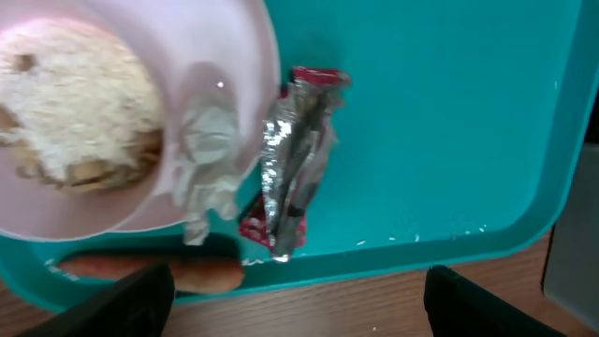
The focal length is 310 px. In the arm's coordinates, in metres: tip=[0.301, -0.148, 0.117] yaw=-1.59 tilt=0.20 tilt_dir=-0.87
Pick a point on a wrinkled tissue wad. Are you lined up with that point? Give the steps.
Wrinkled tissue wad: at (208, 159)
Where the gripper would land: (275, 178)
Error right in the picture ≈ -0.037 m
Error up in the picture ≈ 0.014 m
Picture right, in the arm's axes = (cos(yaw), sin(yaw)) = (cos(-1.59), sin(-1.59)) = (-0.019, -1.000)
Picture up, in the arm's axes = (-sin(yaw), cos(yaw)) = (1.000, -0.019)
Move = error right · picture right + error up · picture up = -0.037 · (-0.019, -1.000) + 0.014 · (1.000, -0.019) = (0.015, 0.037) m
Target = tip + move = (0.301, -0.148) + (0.015, 0.037) = (0.316, -0.111) m
Distance to move = √(0.015² + 0.037²) = 0.040 m
Lined up (within 0.02 m)? 0.040 ≥ 0.02, so no
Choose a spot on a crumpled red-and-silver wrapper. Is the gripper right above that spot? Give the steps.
Crumpled red-and-silver wrapper: at (295, 168)
Where the gripper would land: (275, 178)
Error right in the picture ≈ 0.011 m
Error up in the picture ≈ 0.008 m
Picture right, in the arm's axes = (cos(yaw), sin(yaw)) = (cos(-1.59), sin(-1.59)) = (-0.019, -1.000)
Picture up, in the arm's axes = (-sin(yaw), cos(yaw)) = (1.000, -0.019)
Move = error right · picture right + error up · picture up = 0.011 · (-0.019, -1.000) + 0.008 · (1.000, -0.019) = (0.008, -0.011) m
Target = tip + move = (0.301, -0.148) + (0.008, -0.011) = (0.309, -0.159) m
Distance to move = √(0.008² + (-0.011)²) = 0.014 m
Lined up (within 0.02 m)? 0.014 < 0.02, so yes
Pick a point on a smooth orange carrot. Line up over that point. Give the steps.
Smooth orange carrot: at (197, 274)
Where the gripper would land: (275, 178)
Error right in the picture ≈ -0.054 m
Error up in the picture ≈ -0.071 m
Picture right, in the arm's axes = (cos(yaw), sin(yaw)) = (cos(-1.59), sin(-1.59)) = (-0.019, -1.000)
Picture up, in the arm's axes = (-sin(yaw), cos(yaw)) = (1.000, -0.019)
Move = error right · picture right + error up · picture up = -0.054 · (-0.019, -1.000) + (-0.071) · (1.000, -0.019) = (-0.070, 0.055) m
Target = tip + move = (0.301, -0.148) + (-0.070, 0.055) = (0.231, -0.093) m
Distance to move = √((-0.070)² + 0.055²) = 0.089 m
Already lined up (within 0.02 m)? 0.089 ≥ 0.02, so no
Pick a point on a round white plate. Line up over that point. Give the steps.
Round white plate: at (188, 38)
Where the gripper would land: (275, 178)
Error right in the picture ≈ -0.047 m
Error up in the picture ≈ 0.078 m
Picture right, in the arm's axes = (cos(yaw), sin(yaw)) = (cos(-1.59), sin(-1.59)) = (-0.019, -1.000)
Picture up, in the arm's axes = (-sin(yaw), cos(yaw)) = (1.000, -0.019)
Move = error right · picture right + error up · picture up = -0.047 · (-0.019, -1.000) + 0.078 · (1.000, -0.019) = (0.079, 0.046) m
Target = tip + move = (0.301, -0.148) + (0.079, 0.046) = (0.380, -0.102) m
Distance to move = √(0.079² + 0.046²) = 0.091 m
Already lined up (within 0.02 m)? 0.091 ≥ 0.02, so no
